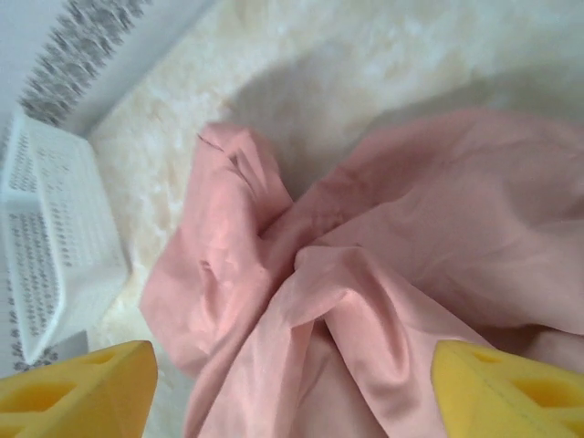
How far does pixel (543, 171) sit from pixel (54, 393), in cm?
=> The distance is about 18.1 cm.
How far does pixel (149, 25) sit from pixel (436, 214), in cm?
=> The distance is about 43.2 cm.
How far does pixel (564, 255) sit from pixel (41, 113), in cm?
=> The distance is about 71.7 cm.
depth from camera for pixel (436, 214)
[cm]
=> Maybe 17.4 cm.
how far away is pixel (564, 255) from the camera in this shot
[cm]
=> Approximately 12.8 cm.
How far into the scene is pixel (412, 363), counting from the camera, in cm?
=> Looks like 13.6 cm.
